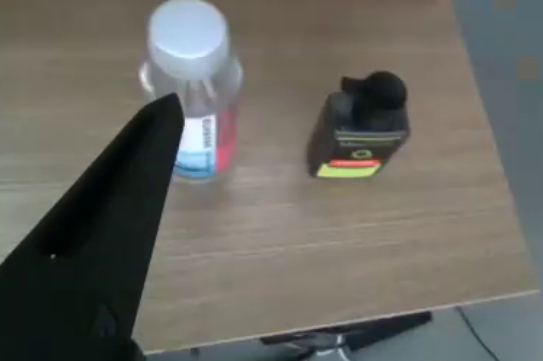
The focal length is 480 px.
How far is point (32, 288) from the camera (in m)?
0.070
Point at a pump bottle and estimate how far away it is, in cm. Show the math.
Pixel: (361, 133)
Edges: (316, 125), (409, 125)
Span in pixels = 409 - 316 = 93 px
Physical span ≈ 7.6 cm
Distance from the camera = focal length · physical span / span in pixels = 480 · 7.6 / 93 = 39.2 cm
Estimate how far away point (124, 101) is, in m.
0.425
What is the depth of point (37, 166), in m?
0.385
